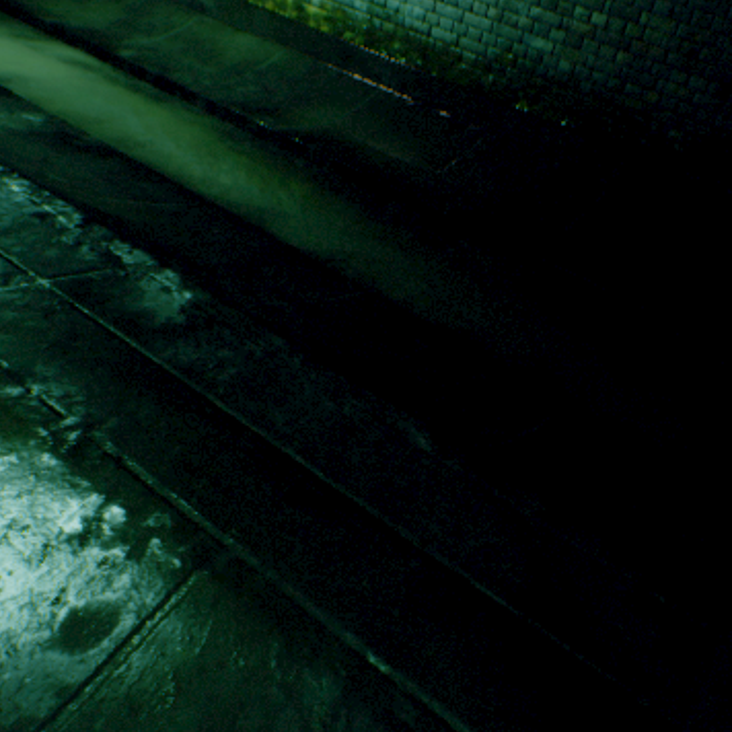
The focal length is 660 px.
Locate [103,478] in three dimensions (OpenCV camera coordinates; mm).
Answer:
(-574, 265, 1536)

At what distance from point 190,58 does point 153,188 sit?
12.6 feet

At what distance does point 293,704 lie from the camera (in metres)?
1.14

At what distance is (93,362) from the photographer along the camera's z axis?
193cm

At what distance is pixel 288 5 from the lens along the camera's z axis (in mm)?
7551

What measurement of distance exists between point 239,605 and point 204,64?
7080 mm

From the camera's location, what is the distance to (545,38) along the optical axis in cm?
582

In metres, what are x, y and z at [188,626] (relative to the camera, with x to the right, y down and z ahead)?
(-0.34, 0.51, 1.27)

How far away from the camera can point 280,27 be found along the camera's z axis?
24.8ft

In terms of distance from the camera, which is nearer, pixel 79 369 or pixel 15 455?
pixel 15 455

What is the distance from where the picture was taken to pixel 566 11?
5654 millimetres

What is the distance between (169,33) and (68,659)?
309 inches

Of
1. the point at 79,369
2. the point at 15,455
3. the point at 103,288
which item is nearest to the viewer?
the point at 15,455

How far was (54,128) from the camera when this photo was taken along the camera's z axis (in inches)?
189

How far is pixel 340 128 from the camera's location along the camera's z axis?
6.40 metres

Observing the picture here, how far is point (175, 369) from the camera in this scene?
1.97 m

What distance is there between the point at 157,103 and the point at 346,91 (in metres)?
1.70

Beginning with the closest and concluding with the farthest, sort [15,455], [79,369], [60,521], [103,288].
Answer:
1. [60,521]
2. [15,455]
3. [79,369]
4. [103,288]

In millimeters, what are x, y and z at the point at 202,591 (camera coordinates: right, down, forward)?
(-321, 457, 1308)

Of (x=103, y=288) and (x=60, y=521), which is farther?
(x=103, y=288)

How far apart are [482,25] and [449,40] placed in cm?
36

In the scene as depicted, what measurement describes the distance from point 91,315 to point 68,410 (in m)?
0.50
